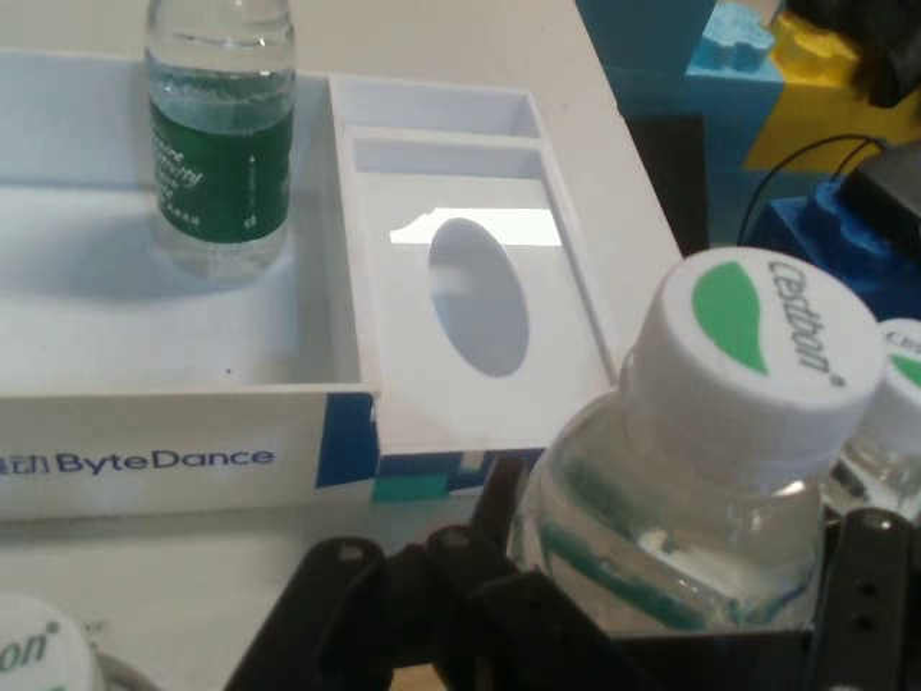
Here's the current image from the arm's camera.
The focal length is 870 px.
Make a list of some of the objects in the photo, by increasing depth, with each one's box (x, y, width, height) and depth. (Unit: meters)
white ByteDance box: [0, 53, 630, 467], 0.352 m
black electronic device: [839, 140, 82, 118], 0.932 m
blue toy block: [745, 183, 176, 138], 0.981 m
blue toy block: [577, 0, 138, 75], 1.111 m
yellow toy block: [744, 12, 177, 161], 1.232 m

